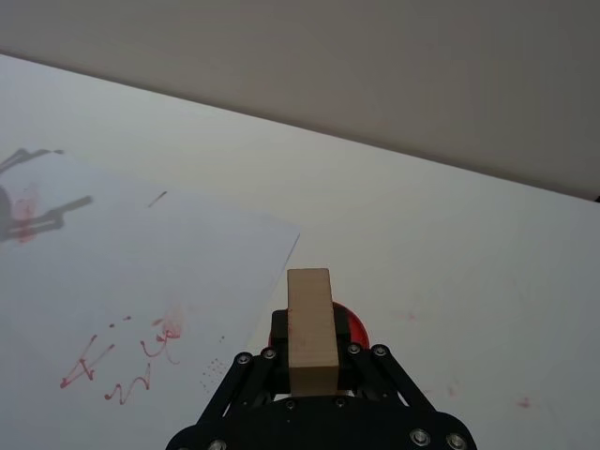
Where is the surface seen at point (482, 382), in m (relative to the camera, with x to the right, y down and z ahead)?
(0.114, 0.097, 0.227)

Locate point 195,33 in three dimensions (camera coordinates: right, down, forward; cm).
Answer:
(-10.7, -19.9, 38.0)

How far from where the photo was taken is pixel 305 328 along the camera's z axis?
0.15 meters

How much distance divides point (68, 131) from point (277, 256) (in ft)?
0.91

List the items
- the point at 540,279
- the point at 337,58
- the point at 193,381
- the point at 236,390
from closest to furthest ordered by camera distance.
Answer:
the point at 236,390 < the point at 193,381 < the point at 540,279 < the point at 337,58

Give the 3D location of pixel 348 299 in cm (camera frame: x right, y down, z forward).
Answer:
(3.5, 5.3, 26.6)

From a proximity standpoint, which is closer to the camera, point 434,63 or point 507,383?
point 507,383

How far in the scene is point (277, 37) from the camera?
1.150ft

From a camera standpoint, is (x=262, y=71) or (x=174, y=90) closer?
(x=262, y=71)

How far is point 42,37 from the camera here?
0.46 metres

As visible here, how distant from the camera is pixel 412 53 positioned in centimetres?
31.4

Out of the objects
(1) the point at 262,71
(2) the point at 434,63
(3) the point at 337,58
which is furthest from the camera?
(1) the point at 262,71

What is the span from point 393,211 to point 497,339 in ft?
0.43

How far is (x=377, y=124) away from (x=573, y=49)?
165 millimetres

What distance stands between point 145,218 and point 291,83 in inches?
7.86

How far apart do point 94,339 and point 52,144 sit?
0.792 ft

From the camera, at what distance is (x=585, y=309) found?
26.6cm

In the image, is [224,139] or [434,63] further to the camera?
[224,139]

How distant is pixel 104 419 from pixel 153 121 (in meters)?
0.30

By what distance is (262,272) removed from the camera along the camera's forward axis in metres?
0.28

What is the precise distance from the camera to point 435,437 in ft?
0.32

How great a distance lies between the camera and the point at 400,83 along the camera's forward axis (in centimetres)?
33.8

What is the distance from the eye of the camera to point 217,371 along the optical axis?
225 millimetres
